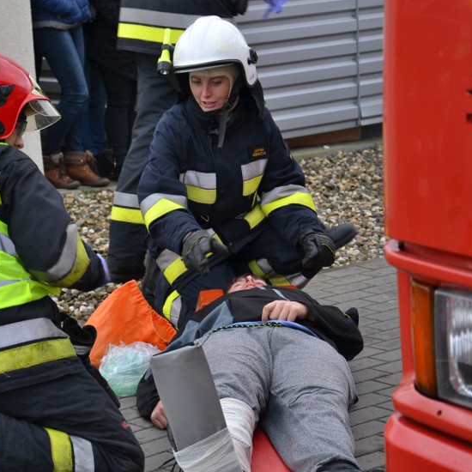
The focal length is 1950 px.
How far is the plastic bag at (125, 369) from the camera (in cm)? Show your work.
Edge pixels: (151, 344), (118, 398)
Physical size ≈ 27.6 cm
Size in the image = √((151 - 118)² + (398 - 344)²) = 63 px
Depth = focal length × physical size / size in the image = 1950 × 27.6 / 63 = 854.3 cm
